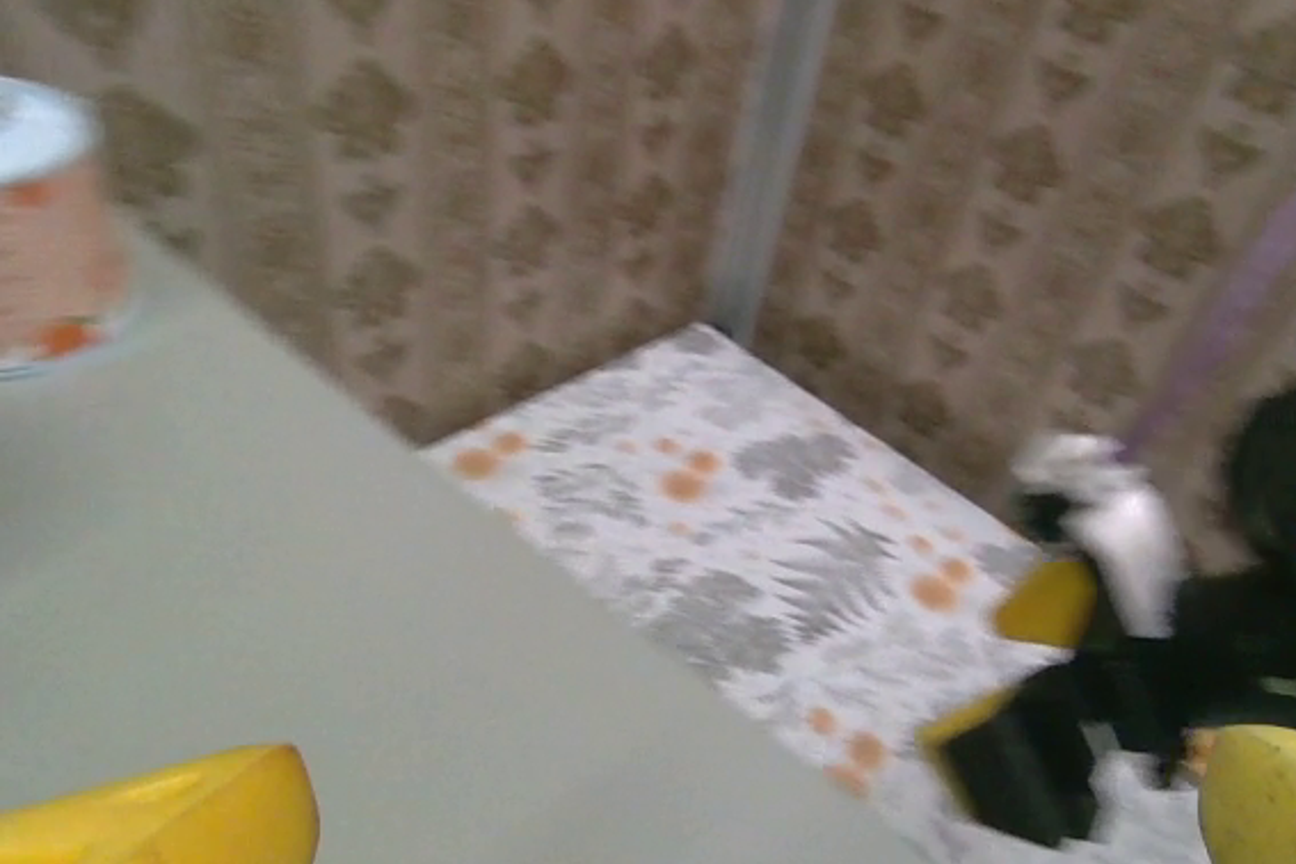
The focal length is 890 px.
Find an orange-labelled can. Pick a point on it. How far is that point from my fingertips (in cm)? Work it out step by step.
Where the fingertips would meet: at (756, 779), depth ≈ 9.4 cm
Orange-labelled can: at (46, 225), depth ≈ 25.3 cm
Ahead = object depth - fingertip depth = 25.3 - 9.4 = 15.9 cm
Right of the fingertips ≈ -20.1 cm
Down from the fingertips ≈ -10.0 cm
Total distance = √(ahead² + right² + down²) = √(15.9² + (-20.1)² + (-10.0)²) = 27.5 cm
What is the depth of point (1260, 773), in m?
0.084
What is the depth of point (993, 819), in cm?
33.3
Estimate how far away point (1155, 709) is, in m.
0.318
